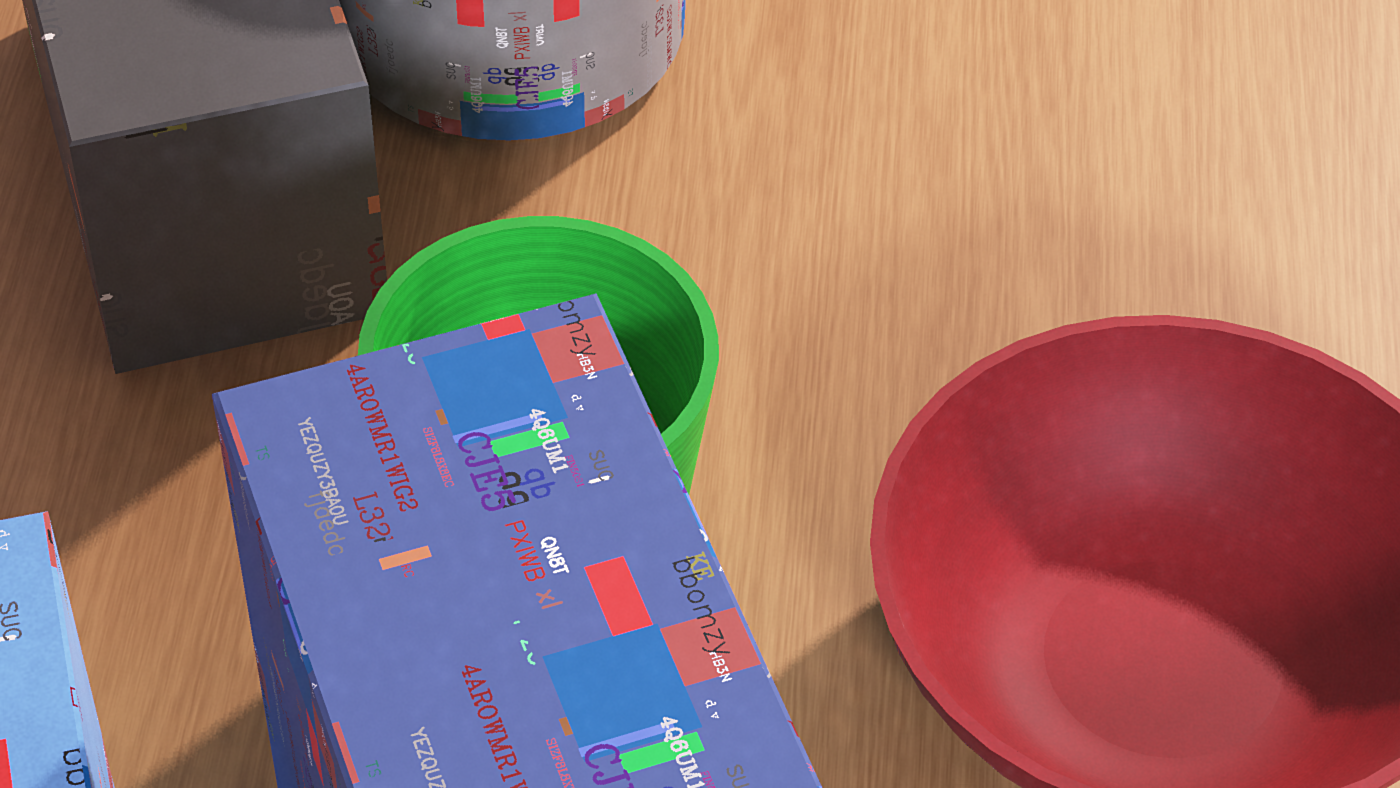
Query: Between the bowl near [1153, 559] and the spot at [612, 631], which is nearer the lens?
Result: the spot at [612, 631]
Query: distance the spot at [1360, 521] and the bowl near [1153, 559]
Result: ~46 millimeters
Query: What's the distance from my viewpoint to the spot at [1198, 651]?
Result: ~683 millimeters
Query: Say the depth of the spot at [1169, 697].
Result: ~675 millimeters
